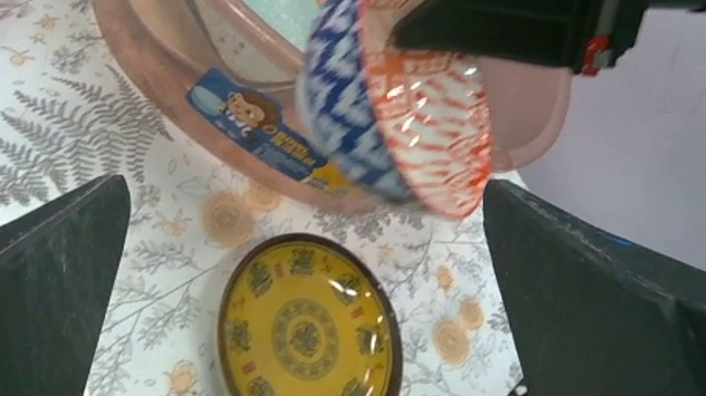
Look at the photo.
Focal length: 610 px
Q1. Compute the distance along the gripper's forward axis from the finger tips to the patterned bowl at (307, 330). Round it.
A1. 8 centimetres.

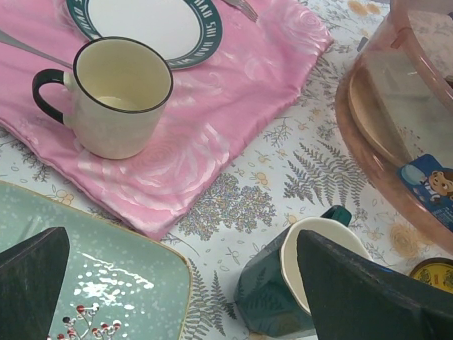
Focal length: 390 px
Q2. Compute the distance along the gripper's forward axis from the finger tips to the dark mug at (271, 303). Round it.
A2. 4 centimetres.

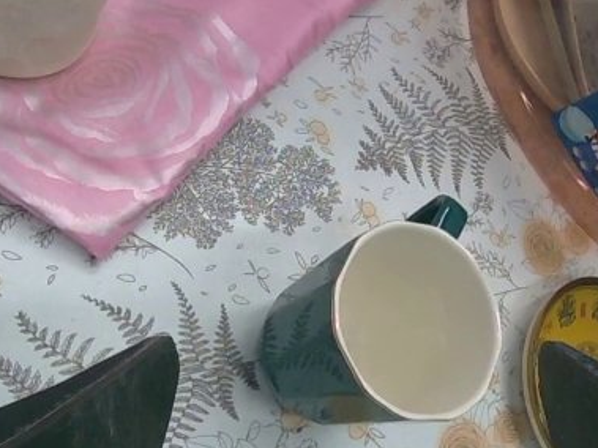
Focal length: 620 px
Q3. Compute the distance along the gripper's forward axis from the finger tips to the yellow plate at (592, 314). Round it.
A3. 19 centimetres.

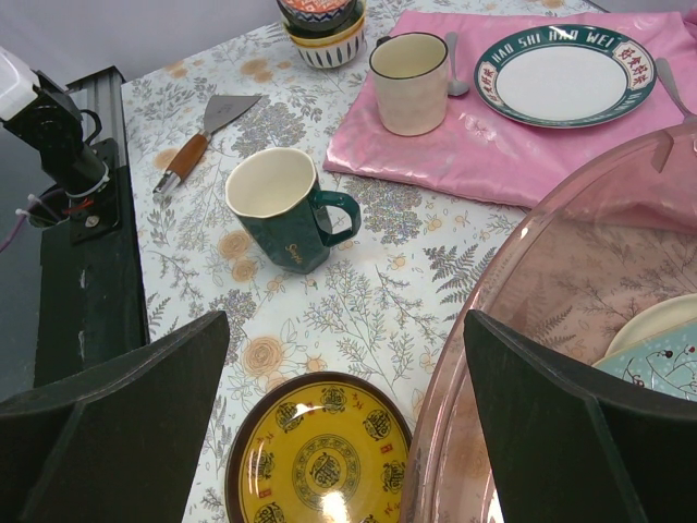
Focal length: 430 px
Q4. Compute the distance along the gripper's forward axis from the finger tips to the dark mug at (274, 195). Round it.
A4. 22 centimetres.

